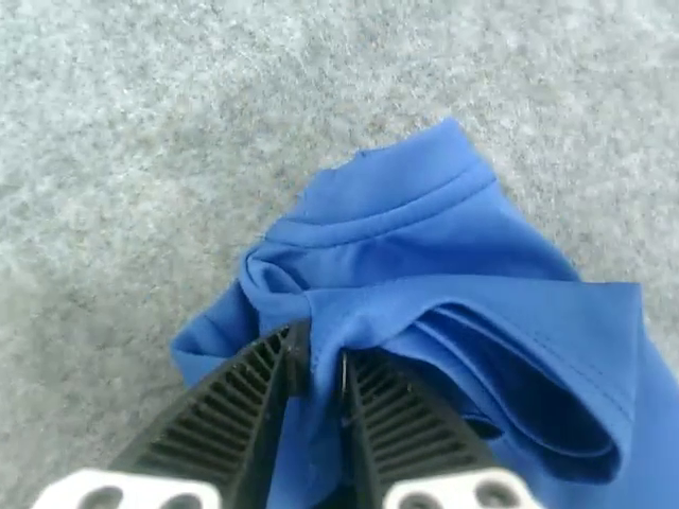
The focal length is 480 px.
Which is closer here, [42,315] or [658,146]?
[42,315]

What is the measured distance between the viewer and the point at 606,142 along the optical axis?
0.601ft

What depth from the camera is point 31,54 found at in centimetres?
16.1

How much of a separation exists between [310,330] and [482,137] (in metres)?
0.103

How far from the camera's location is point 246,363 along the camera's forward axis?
0.106 m

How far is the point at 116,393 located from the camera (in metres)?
0.158

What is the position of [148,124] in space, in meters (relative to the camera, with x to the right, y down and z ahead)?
(-0.069, -0.044, 0.163)

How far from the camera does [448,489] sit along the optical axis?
7.2 cm

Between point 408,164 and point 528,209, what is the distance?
0.209ft

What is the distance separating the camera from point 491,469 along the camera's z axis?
7.7 centimetres

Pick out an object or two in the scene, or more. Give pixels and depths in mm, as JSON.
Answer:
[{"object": "crumpled blue fabric shirt", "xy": [456, 234], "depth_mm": 141}]

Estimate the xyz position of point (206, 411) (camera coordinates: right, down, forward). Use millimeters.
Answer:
(-26, 29, 88)

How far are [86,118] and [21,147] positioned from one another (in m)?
0.023

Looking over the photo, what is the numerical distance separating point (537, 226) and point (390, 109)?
69 millimetres

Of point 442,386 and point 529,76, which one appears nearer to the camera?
point 442,386

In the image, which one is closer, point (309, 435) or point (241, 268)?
point (309, 435)

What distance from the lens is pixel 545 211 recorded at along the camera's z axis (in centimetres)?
17.9

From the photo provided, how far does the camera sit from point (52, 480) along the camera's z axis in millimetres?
154
